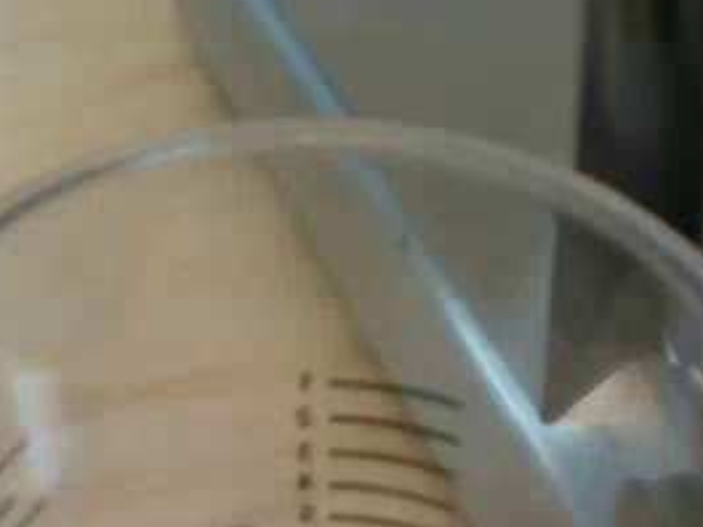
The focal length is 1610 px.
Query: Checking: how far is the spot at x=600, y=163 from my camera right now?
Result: 19.1 cm
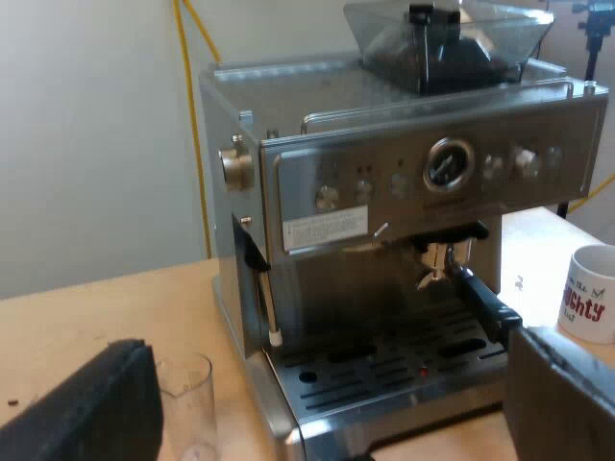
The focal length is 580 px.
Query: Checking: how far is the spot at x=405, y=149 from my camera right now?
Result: 42.9 cm
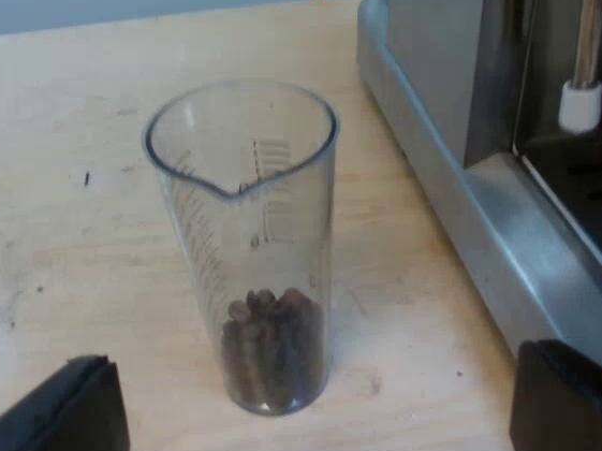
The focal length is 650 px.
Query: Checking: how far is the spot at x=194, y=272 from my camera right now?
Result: 19.4 cm
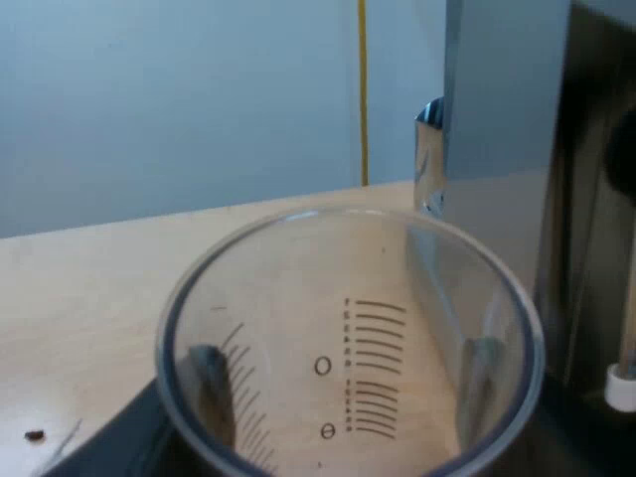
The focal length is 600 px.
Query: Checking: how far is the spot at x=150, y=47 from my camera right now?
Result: 86.5 cm
